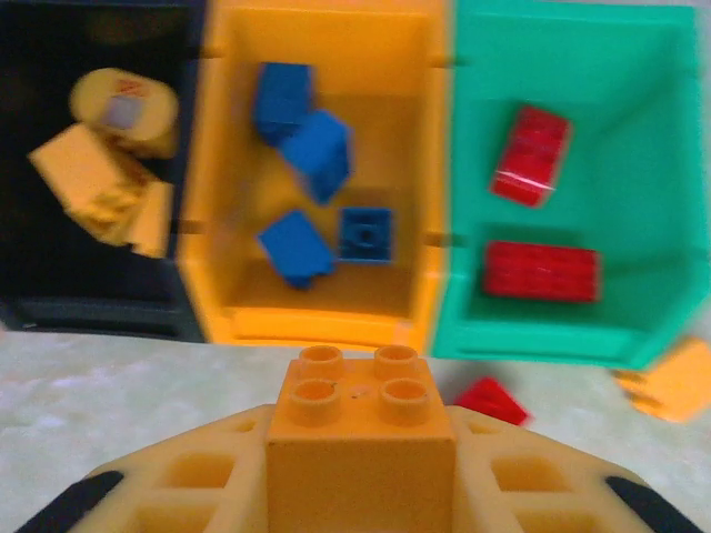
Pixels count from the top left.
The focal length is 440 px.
More than 1.9 cm wide: is that true of the red lego near (539, 139)? Write 1 for yes and 0 for no.
1
More than 2 cm wide: is that true of the blue lego near (300, 254)? Write 1 for yes and 0 for no.
1
More than 1 cm wide: is that true of the blue brick near (367, 227)? Write 1 for yes and 0 for no.
1
The red lego near (539, 139) length?
~5.7 cm
